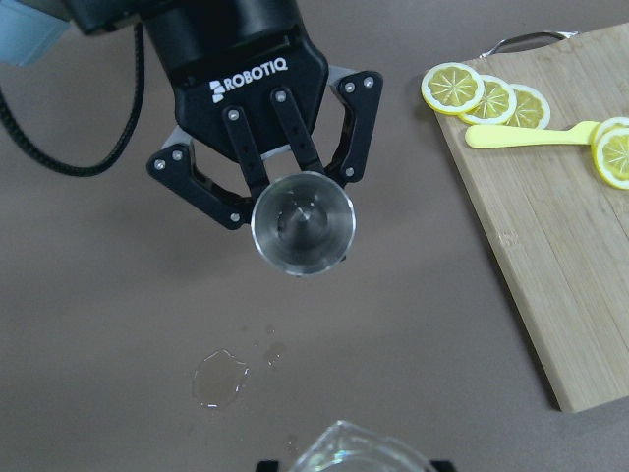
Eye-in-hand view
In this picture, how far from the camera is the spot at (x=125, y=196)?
Estimated at 424mm.

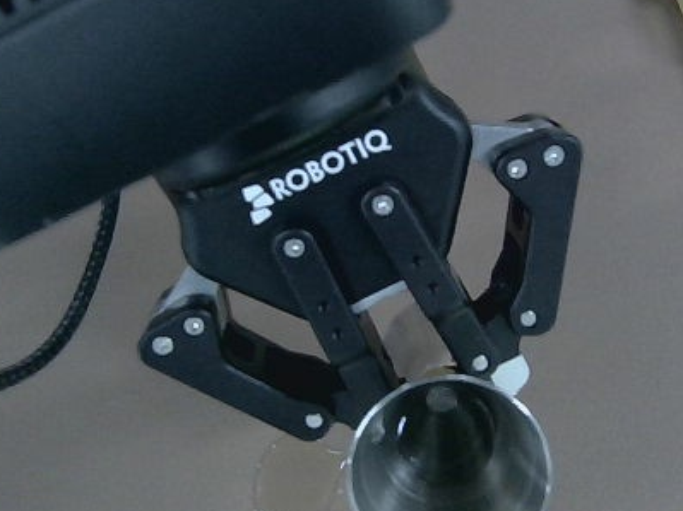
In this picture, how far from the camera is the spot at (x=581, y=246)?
Estimated at 386mm.

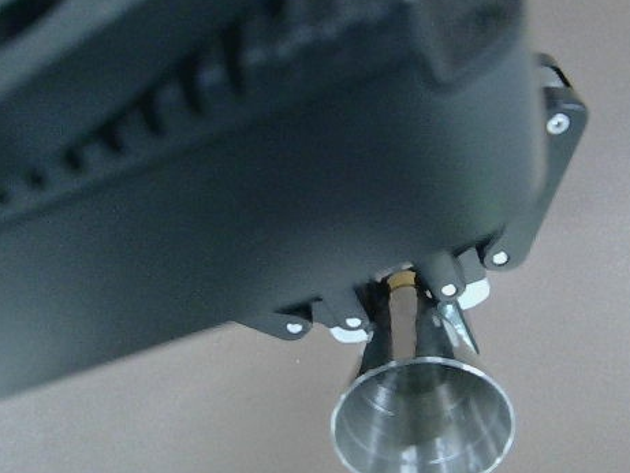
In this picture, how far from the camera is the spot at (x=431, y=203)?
Estimated at 74mm.

